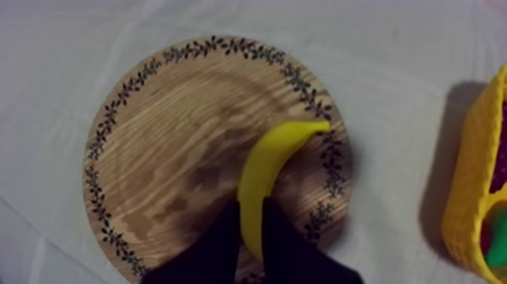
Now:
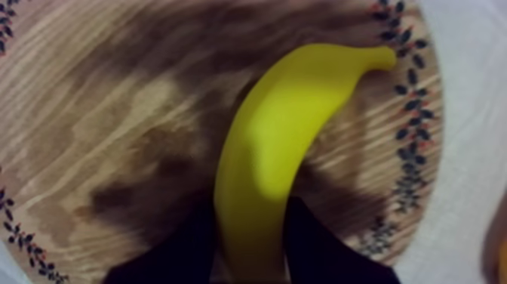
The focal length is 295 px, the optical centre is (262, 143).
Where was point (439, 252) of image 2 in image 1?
[377, 229]
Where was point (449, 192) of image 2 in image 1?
[371, 188]
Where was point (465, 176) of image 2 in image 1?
[382, 177]
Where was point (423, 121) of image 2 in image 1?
[336, 147]
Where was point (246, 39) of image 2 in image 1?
[240, 122]
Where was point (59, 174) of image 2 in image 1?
[144, 197]
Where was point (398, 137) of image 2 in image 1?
[322, 157]
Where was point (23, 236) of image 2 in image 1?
[114, 235]
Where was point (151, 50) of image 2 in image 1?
[195, 131]
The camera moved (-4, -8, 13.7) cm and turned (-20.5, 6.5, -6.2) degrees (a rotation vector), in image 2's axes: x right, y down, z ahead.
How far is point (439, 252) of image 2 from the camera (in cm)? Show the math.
In image 1: (377, 229)
Lens distortion: too large to triangulate
Depth by eye ≈ 16.3 cm
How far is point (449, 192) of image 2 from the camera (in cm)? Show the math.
In image 1: (371, 188)
Lens distortion: too large to triangulate
Depth by eye ≈ 15.8 cm
